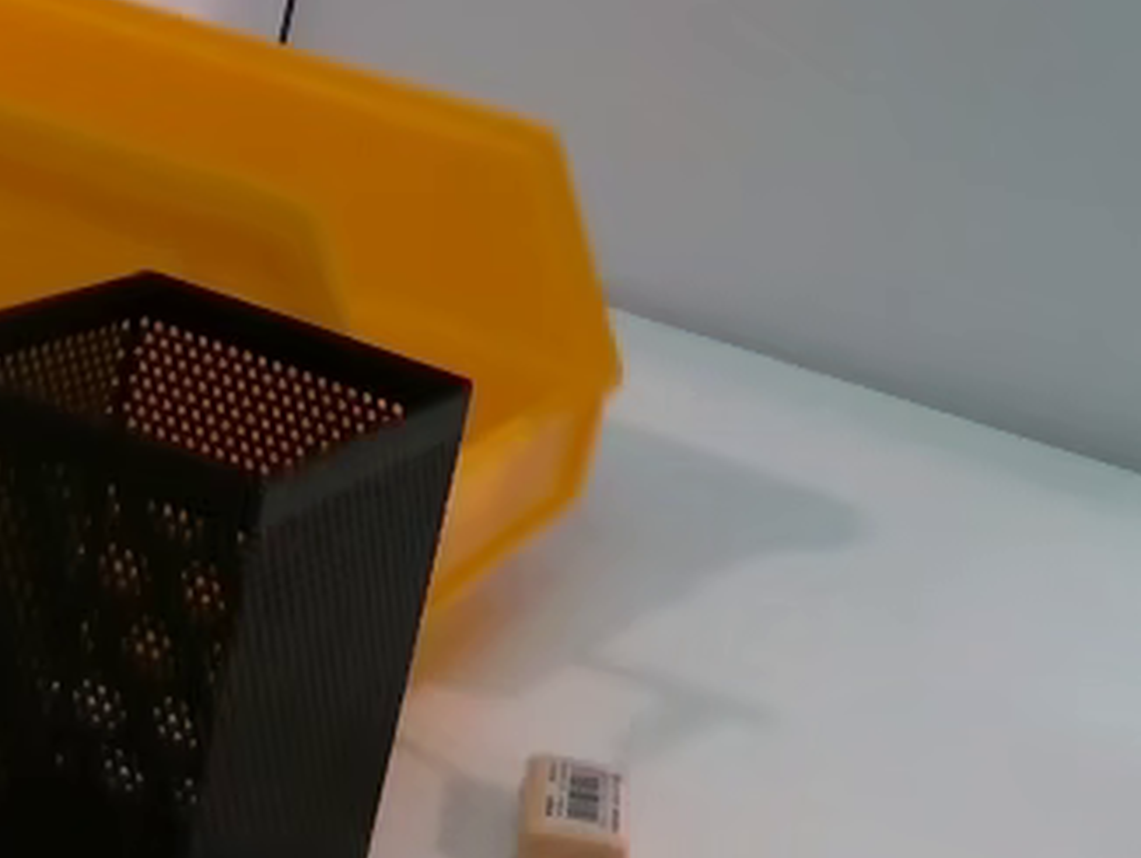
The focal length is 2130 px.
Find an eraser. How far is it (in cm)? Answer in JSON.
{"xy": [568, 803], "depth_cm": 45.1}
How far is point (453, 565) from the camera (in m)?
0.49
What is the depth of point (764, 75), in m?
0.86
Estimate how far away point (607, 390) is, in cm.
56.8
